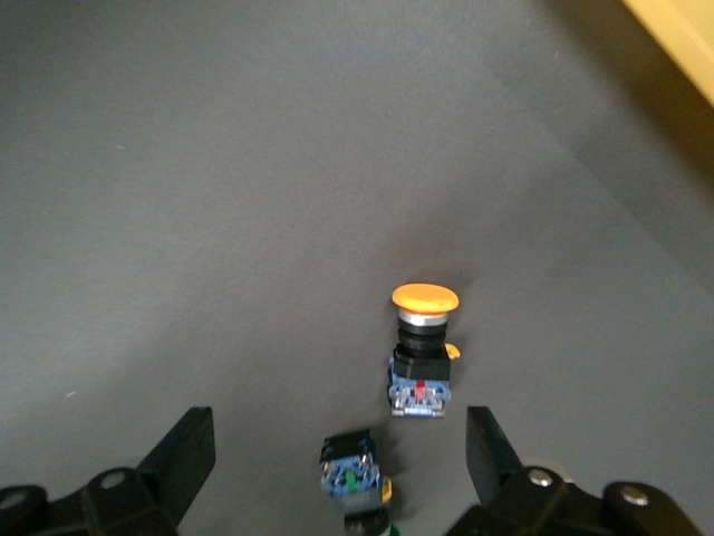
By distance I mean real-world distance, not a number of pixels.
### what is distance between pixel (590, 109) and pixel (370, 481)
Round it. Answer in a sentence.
A straight line from pixel (590, 109) to pixel (370, 481) would be 26 centimeters long.

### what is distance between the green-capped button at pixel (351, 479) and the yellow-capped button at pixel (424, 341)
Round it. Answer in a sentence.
A straight line from the green-capped button at pixel (351, 479) to the yellow-capped button at pixel (424, 341) would be 10 centimeters long.

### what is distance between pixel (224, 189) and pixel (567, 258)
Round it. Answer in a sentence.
A straight line from pixel (224, 189) to pixel (567, 258) would be 21 centimeters long.

